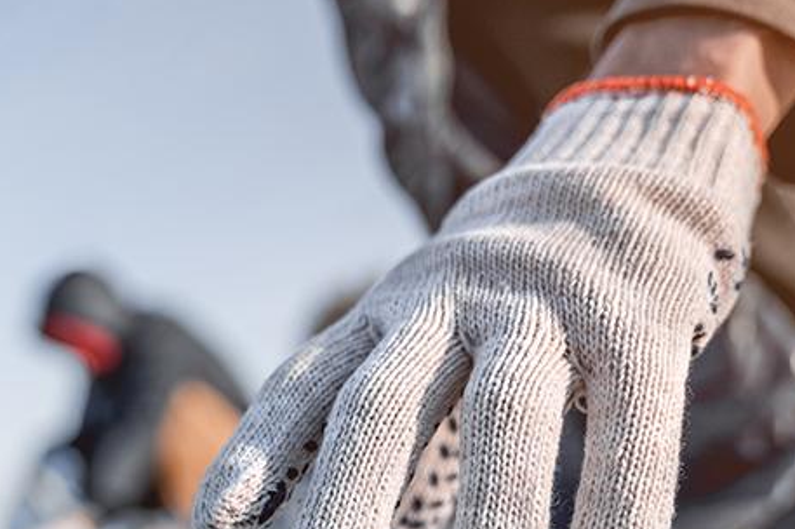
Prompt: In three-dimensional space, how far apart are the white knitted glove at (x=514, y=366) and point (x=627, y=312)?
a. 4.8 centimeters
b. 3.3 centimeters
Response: b

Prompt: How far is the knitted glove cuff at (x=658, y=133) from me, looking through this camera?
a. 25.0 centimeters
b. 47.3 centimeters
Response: b

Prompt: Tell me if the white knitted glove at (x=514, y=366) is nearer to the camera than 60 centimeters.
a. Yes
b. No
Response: a

